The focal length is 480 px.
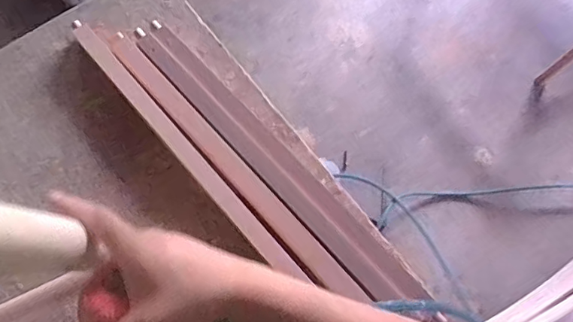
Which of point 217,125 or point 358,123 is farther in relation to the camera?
point 358,123

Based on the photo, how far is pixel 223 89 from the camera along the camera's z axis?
791 millimetres

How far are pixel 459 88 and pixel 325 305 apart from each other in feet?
4.712

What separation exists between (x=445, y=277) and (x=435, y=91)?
2.077ft

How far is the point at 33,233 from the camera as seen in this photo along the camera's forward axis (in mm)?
301

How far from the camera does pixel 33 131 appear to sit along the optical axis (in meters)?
0.787

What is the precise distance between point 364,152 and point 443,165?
26.6cm

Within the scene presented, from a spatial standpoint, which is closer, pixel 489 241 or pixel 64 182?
pixel 64 182

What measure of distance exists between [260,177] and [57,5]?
4.155 ft

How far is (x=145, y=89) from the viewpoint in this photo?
0.785 m

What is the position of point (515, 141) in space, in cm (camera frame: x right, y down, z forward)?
(78.1, -6.5, 164.5)

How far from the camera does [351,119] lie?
1.595 metres

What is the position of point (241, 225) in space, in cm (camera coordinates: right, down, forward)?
(-6.8, 9.6, 71.9)

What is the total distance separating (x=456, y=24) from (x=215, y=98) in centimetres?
123.6

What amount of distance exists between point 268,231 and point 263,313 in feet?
1.173

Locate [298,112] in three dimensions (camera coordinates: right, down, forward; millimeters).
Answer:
(42, -163, 1619)

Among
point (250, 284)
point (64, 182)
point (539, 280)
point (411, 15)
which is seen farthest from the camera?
point (411, 15)

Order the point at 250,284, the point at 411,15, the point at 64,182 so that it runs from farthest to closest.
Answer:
the point at 411,15
the point at 64,182
the point at 250,284

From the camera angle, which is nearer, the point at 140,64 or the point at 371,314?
the point at 371,314

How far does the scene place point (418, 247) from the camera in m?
1.382

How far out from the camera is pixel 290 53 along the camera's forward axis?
1.621m

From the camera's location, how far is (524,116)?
1628 mm

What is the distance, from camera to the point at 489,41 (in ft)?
5.551
